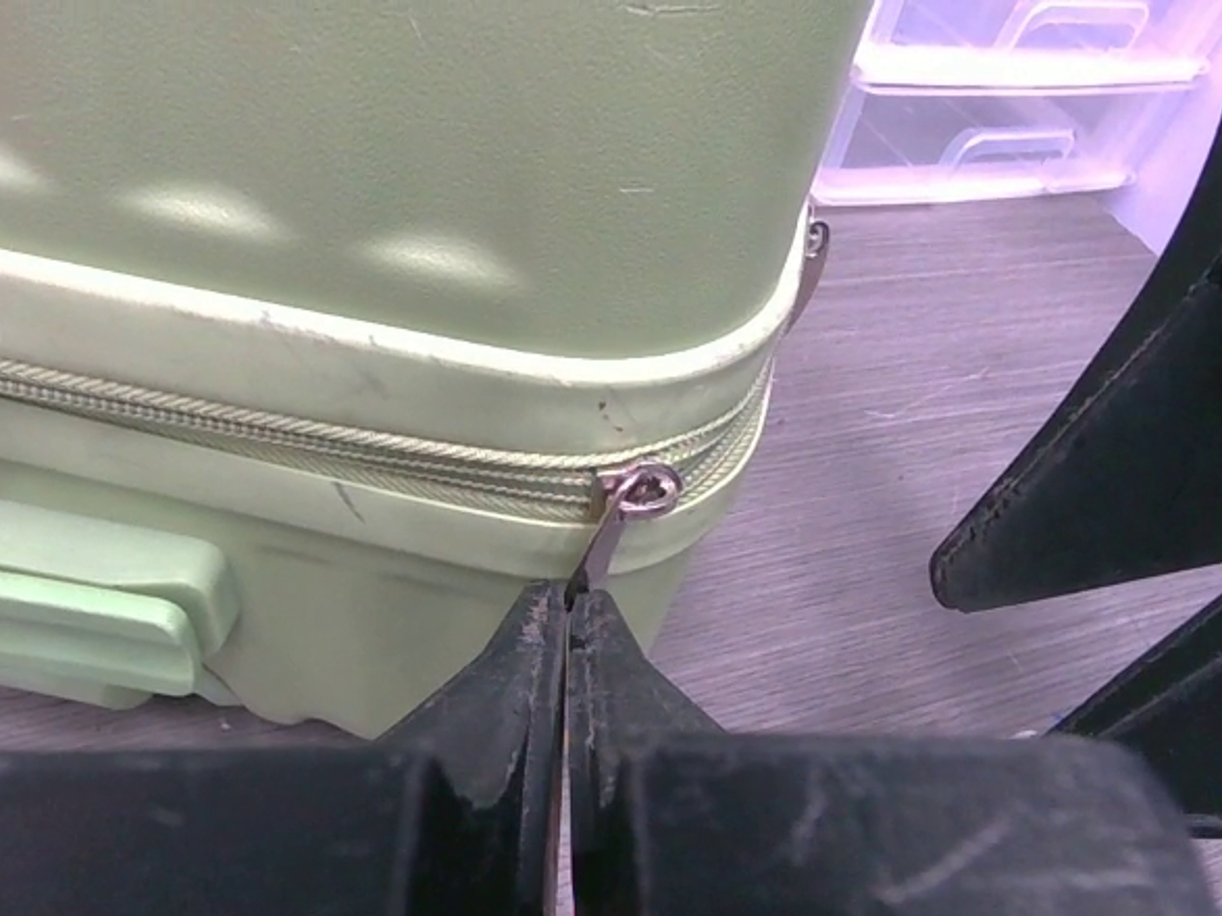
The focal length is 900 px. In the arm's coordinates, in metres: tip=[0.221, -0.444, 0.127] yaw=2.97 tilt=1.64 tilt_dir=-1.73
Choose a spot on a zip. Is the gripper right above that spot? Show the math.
Zip: at (523, 484)
Where the gripper would land: (565, 613)
Offset right in the picture ≈ -0.010 m
Offset up in the picture ≈ 0.006 m
Picture right, in the arm's axes = (cos(yaw), sin(yaw)) = (cos(2.97), sin(2.97)) = (-0.985, 0.171)
Picture up, in the arm's axes = (-sin(yaw), cos(yaw)) = (-0.171, -0.985)
Move = offset right × picture right + offset up × picture up = -0.010 × (-0.985, 0.171) + 0.006 × (-0.171, -0.985) = (0.009, -0.008) m
New position = tip + move = (0.221, -0.444) + (0.009, -0.008) = (0.230, -0.452) m
Distance to move = √(0.009² + (-0.008)²) = 0.012 m
Lined up (within 0.02 m)? 0.012 < 0.02, so yes
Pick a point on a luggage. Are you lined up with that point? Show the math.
Luggage: at (215, 296)
Where the gripper would land: (565, 613)
Offset right in the picture ≈ -0.055 m
Offset up in the picture ≈ 0.013 m
Picture right, in the arm's axes = (cos(yaw), sin(yaw)) = (cos(2.97), sin(2.97)) = (-0.985, 0.171)
Picture up, in the arm's axes = (-sin(yaw), cos(yaw)) = (-0.171, -0.985)
Move = offset right × picture right + offset up × picture up = -0.055 × (-0.985, 0.171) + 0.013 × (-0.171, -0.985) = (0.052, -0.022) m
New position = tip + move = (0.221, -0.444) + (0.052, -0.022) = (0.273, -0.466) m
Distance to move = √(0.052² + (-0.022)²) = 0.056 m
Lined up (within 0.02 m)? 0.056 ≥ 0.02, so no
